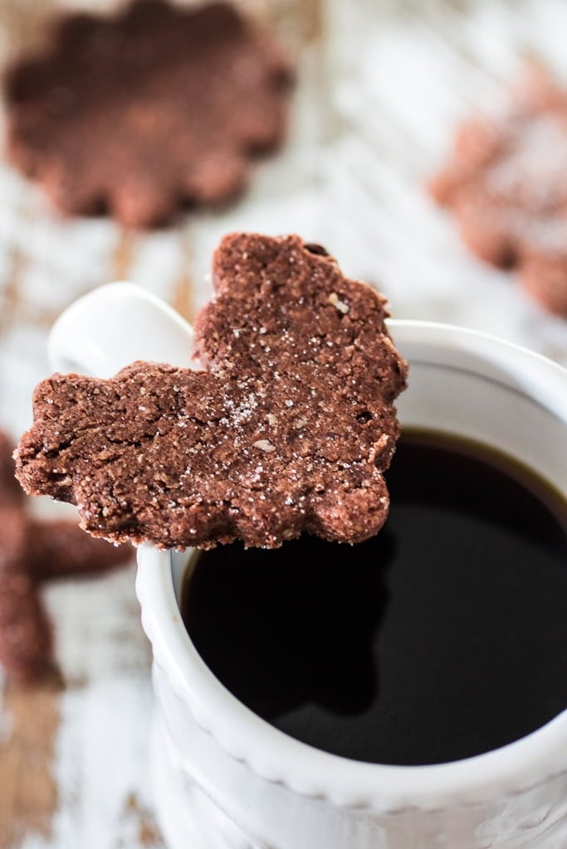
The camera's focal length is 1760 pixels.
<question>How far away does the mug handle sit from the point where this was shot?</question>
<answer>12.5 inches</answer>
